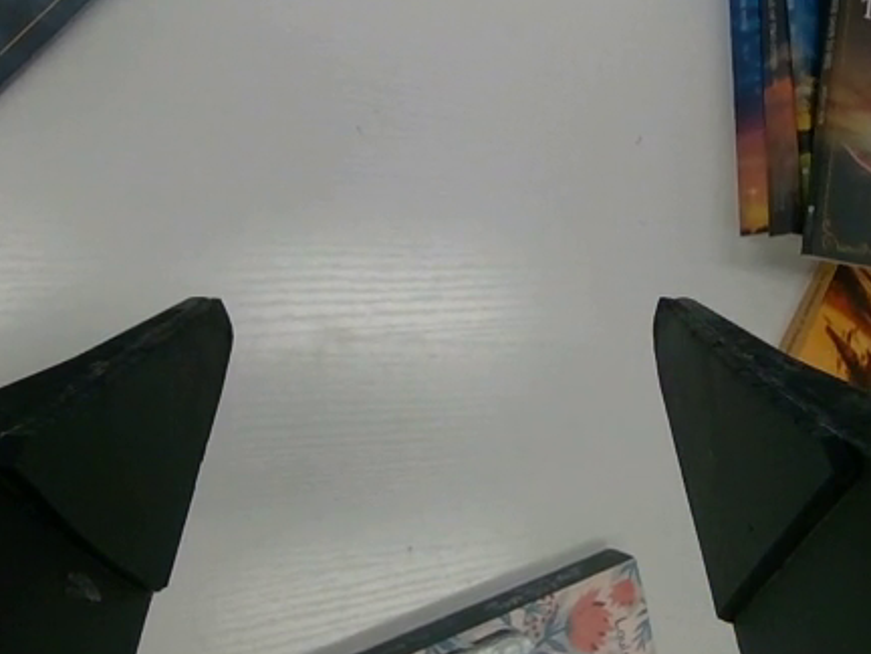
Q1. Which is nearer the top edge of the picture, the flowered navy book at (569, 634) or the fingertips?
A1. The fingertips are nearer the top of the picture than the flowered navy book at (569, 634).

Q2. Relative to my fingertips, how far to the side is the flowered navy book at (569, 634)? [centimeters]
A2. It's 5.6 cm to the right.

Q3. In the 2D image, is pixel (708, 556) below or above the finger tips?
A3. In the 2D image, pixel (708, 556) is below the finger tips.

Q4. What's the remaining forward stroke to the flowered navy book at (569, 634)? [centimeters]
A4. Looks like 0.7 cm.

